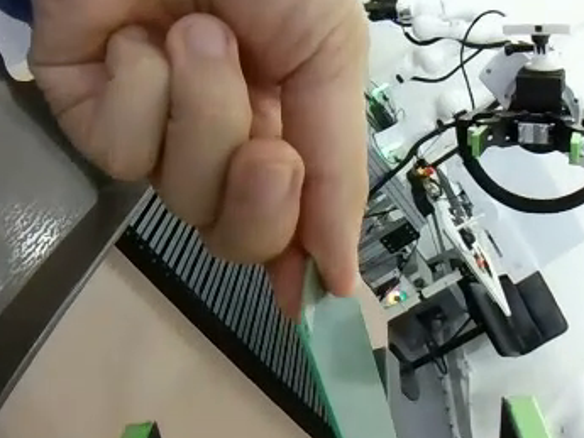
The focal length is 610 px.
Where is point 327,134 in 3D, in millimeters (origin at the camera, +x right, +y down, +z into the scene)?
(10, -24, 172)

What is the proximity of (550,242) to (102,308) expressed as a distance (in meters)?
2.242

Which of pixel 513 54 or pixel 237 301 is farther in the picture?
pixel 513 54

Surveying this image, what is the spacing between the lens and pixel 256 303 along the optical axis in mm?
580

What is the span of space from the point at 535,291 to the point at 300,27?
332.9 cm

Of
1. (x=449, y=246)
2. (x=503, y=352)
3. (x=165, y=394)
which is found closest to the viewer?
(x=165, y=394)

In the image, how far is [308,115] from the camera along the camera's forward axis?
17.1 centimetres

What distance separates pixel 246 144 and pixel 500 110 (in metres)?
0.539

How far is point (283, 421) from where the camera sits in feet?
1.784

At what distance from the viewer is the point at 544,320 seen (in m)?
3.140

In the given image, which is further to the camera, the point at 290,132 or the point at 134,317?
the point at 134,317

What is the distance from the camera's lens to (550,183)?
7.654 feet

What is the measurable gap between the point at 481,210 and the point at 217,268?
83.67 inches

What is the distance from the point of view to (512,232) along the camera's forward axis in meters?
2.441

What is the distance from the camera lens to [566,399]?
825 mm

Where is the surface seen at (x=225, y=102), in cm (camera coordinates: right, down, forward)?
(-1.7, -3.0, 15.5)

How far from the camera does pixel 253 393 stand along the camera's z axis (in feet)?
1.735

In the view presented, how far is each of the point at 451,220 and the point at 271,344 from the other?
82.30 inches

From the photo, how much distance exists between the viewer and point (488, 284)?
2.573 metres

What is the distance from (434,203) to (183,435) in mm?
2192

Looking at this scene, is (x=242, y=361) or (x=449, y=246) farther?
(x=449, y=246)

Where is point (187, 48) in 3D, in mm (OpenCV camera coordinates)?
(-26, -44, 151)

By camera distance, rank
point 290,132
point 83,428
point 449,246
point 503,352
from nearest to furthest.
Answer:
point 290,132 < point 83,428 < point 449,246 < point 503,352
